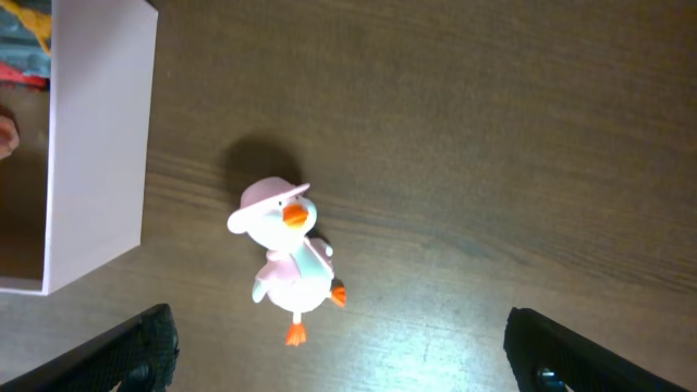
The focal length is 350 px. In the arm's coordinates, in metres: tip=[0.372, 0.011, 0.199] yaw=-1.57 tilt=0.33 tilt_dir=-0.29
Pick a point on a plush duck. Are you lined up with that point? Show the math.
Plush duck: at (274, 217)
Going straight down, the gripper lands at: (322, 209)
Gap right in the image ≈ -0.034 m
Gap up in the image ≈ 0.002 m
Image right, in the arm's axes = (cos(yaw), sin(yaw)) = (cos(-1.57), sin(-1.57)) = (0.001, -1.000)
Image up, in the arm's axes = (-sin(yaw), cos(yaw)) = (1.000, 0.001)
Move = gap right × image right + gap up × image up = -0.034 × (0.001, -1.000) + 0.002 × (1.000, 0.001) = (0.002, 0.034) m
Target = tip + move = (0.372, 0.011) + (0.002, 0.034) = (0.374, 0.045) m
Length of the move = √(0.002² + 0.034²) = 0.034 m
Lined up (within 0.02 m)? 0.034 ≥ 0.02, so no
